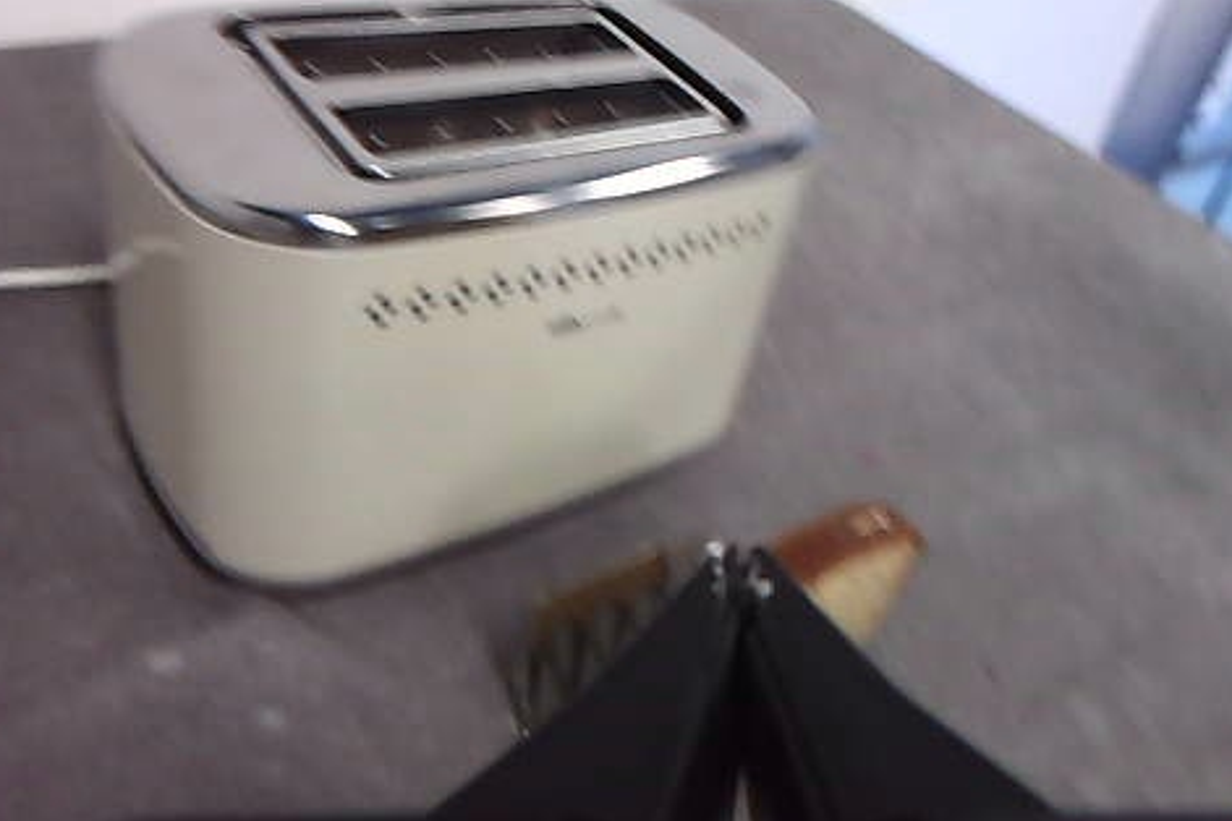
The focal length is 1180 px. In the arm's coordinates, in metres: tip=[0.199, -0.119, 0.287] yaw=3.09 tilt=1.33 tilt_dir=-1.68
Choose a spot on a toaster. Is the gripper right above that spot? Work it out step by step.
Toaster: at (448, 254)
Where the gripper would land: below the picture
Gap right in the picture ≈ -0.070 m
Gap up in the picture ≈ 0.228 m
Picture right, in the arm's axes = (cos(yaw), sin(yaw)) = (cos(3.09), sin(3.09)) = (-0.999, 0.052)
Picture up, in the arm's axes = (-sin(yaw), cos(yaw)) = (-0.052, -0.999)
Move = gap right × picture right + gap up × picture up = -0.070 × (-0.999, 0.052) + 0.228 × (-0.052, -0.999) = (0.058, -0.231) m
Goal = tip + move = (0.199, -0.119) + (0.058, -0.231) = (0.257, -0.350) m
Length of the move = √(0.058² + (-0.231)²) = 0.238 m
Lined up (within 0.02 m)? 0.238 ≥ 0.02, so no
